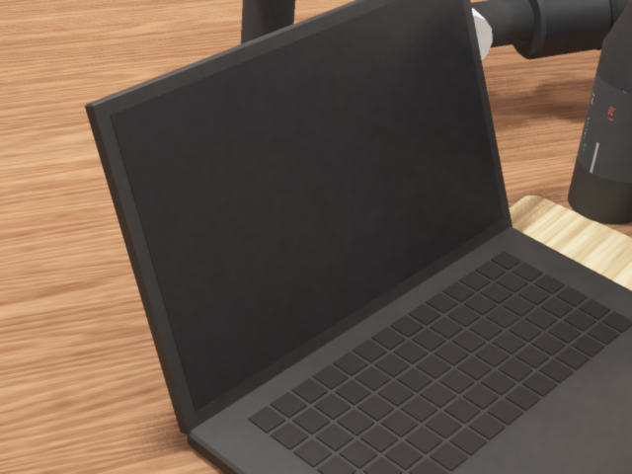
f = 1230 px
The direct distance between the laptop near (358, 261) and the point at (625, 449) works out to 208 millimetres.
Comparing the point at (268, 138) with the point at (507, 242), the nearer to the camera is the point at (268, 138).
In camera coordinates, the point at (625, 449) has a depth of 744 millimetres.
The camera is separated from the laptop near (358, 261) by 819 millimetres.
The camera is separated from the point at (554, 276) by 886 millimetres.
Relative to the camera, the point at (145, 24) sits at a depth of 1199 millimetres.
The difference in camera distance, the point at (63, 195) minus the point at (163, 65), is -187 millimetres.
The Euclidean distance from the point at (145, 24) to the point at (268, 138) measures 488 millimetres.
